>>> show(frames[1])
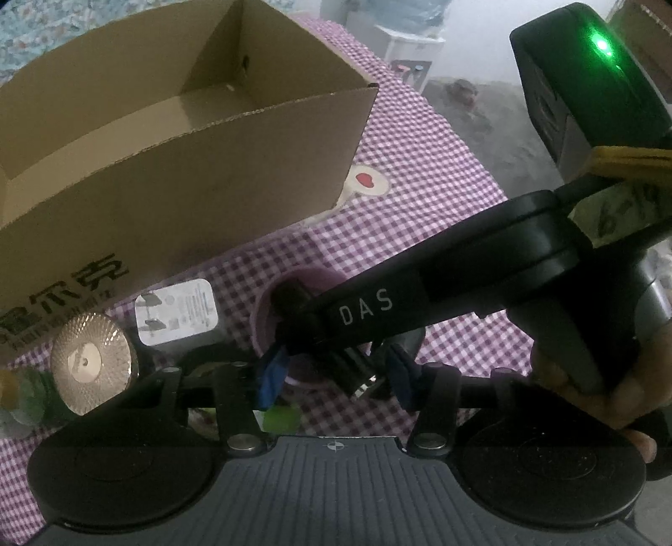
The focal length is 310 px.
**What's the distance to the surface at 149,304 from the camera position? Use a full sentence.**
The surface at 149,304 has a depth from the camera of 5.0 inches.

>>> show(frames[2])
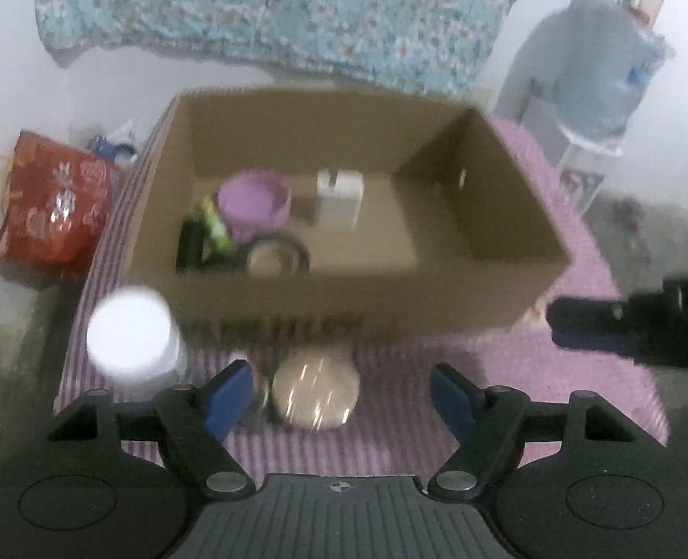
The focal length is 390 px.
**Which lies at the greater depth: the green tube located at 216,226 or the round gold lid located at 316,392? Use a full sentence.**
In terms of distance to the camera, between the green tube located at 216,226 and the round gold lid located at 316,392 the larger belongs to the green tube.

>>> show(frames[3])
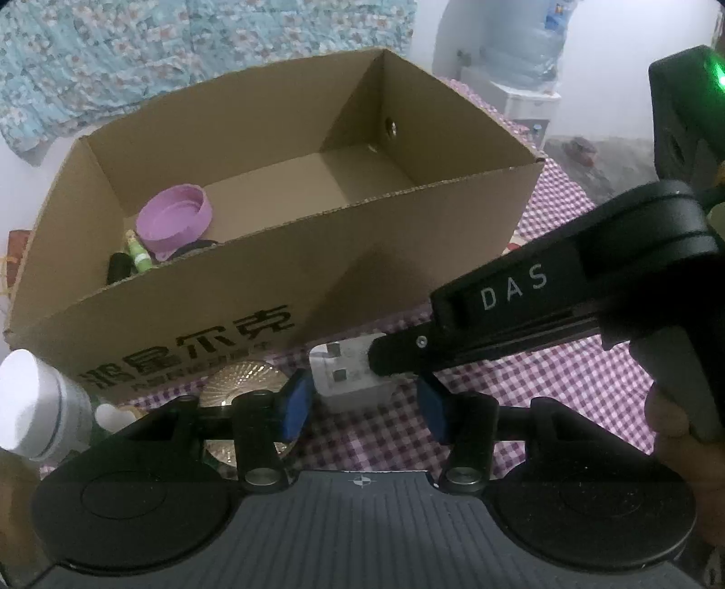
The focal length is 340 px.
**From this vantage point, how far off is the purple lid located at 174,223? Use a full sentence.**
The camera sees the purple lid located at 174,223 at a depth of 10.0 inches.

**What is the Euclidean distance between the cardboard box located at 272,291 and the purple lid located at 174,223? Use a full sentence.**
A straight line from the cardboard box located at 272,291 to the purple lid located at 174,223 would be 6.6 inches long.

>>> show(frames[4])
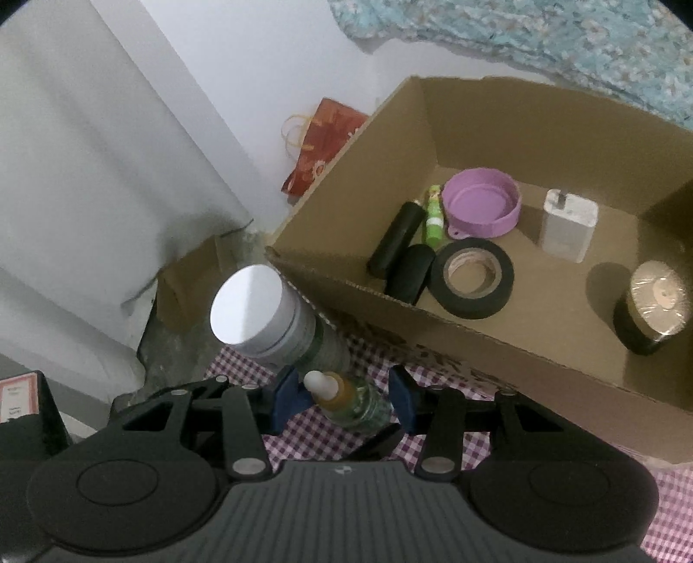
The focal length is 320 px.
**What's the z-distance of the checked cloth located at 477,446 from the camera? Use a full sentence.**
Relative to the camera, the checked cloth located at 477,446 sits at a depth of 6.5 inches.

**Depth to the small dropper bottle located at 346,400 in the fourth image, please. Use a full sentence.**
Looking through the camera, the small dropper bottle located at 346,400 in the fourth image is about 6.1 inches away.

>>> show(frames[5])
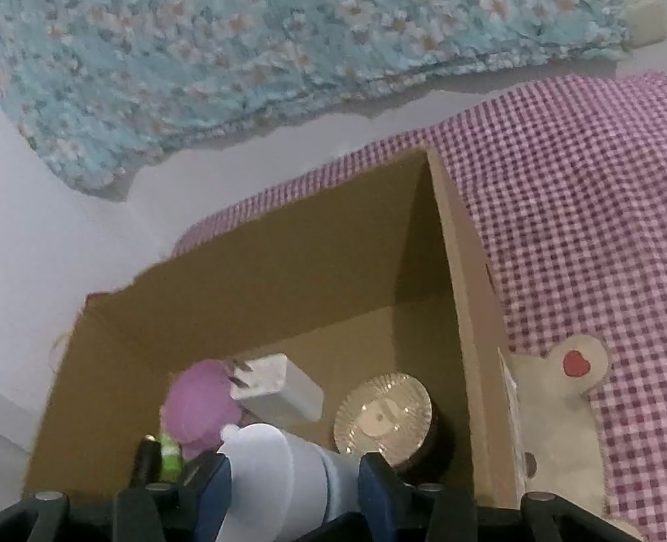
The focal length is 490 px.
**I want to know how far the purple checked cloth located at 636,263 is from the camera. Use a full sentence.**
The photo places the purple checked cloth located at 636,263 at a depth of 10.5 inches.

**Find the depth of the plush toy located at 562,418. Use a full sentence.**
In camera coordinates, the plush toy located at 562,418 has a depth of 9.4 inches.

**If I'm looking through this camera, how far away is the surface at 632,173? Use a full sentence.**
Relative to the camera, the surface at 632,173 sits at a depth of 12.1 inches.

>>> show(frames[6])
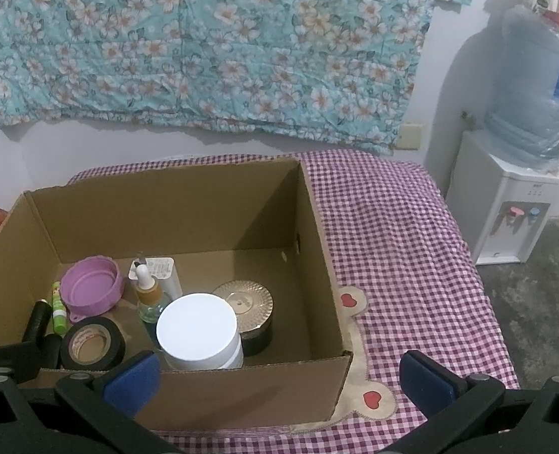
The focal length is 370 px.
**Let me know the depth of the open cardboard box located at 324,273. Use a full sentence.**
The depth of the open cardboard box located at 324,273 is 9.7 inches.

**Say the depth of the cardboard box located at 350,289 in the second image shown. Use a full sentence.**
The cardboard box located at 350,289 in the second image shown is at a depth of 9.1 inches.

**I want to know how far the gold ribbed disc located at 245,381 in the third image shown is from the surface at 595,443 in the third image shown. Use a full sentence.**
The gold ribbed disc located at 245,381 in the third image shown and the surface at 595,443 in the third image shown sit about 5.7 inches from each other.

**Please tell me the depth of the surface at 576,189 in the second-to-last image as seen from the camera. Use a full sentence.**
The surface at 576,189 in the second-to-last image is at a depth of 13.0 inches.

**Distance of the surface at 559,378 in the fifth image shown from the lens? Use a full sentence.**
As far as I can tell, the surface at 559,378 in the fifth image shown is 10.0 inches from the camera.

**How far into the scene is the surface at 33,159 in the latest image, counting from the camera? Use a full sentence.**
In camera coordinates, the surface at 33,159 in the latest image has a depth of 38.4 inches.

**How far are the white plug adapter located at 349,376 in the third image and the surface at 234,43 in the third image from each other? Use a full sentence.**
A string stretched from the white plug adapter located at 349,376 in the third image to the surface at 234,43 in the third image would measure 34.7 inches.

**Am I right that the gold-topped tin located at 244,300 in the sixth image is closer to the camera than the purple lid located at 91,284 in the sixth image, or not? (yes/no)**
Yes

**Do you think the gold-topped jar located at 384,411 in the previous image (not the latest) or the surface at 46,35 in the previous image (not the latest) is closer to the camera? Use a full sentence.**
Between the gold-topped jar located at 384,411 in the previous image (not the latest) and the surface at 46,35 in the previous image (not the latest), the one more in the foreground is the gold-topped jar located at 384,411 in the previous image (not the latest).

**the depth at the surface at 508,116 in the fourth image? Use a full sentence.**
The depth of the surface at 508,116 in the fourth image is 8.6 inches.

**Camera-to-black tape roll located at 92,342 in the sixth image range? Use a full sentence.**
Along the camera's viewing axis, the black tape roll located at 92,342 in the sixth image is 11.8 inches out.

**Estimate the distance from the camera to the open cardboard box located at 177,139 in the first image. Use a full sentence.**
The distance between the lens and the open cardboard box located at 177,139 in the first image is 4.0 inches.

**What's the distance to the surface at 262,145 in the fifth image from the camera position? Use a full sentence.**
The surface at 262,145 in the fifth image sits 39.9 inches from the camera.

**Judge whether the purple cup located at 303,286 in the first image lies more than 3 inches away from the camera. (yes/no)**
Yes

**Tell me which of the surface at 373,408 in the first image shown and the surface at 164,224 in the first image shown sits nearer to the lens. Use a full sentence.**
The surface at 373,408 in the first image shown and the surface at 164,224 in the first image shown differ in depth, and the closer of them is the surface at 164,224 in the first image shown.

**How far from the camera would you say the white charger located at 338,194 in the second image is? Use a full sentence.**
The distance from the camera to the white charger located at 338,194 in the second image is 13.3 inches.

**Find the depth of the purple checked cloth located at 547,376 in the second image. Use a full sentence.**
Looking through the camera, the purple checked cloth located at 547,376 in the second image is about 12.3 inches away.

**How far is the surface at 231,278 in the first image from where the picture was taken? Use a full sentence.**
The depth of the surface at 231,278 in the first image is 7.0 inches.

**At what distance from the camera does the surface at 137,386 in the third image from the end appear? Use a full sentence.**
The estimated depth of the surface at 137,386 in the third image from the end from the camera is 37.9 inches.

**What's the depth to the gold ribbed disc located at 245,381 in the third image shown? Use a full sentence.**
The gold ribbed disc located at 245,381 in the third image shown has a depth from the camera of 6.1 inches.

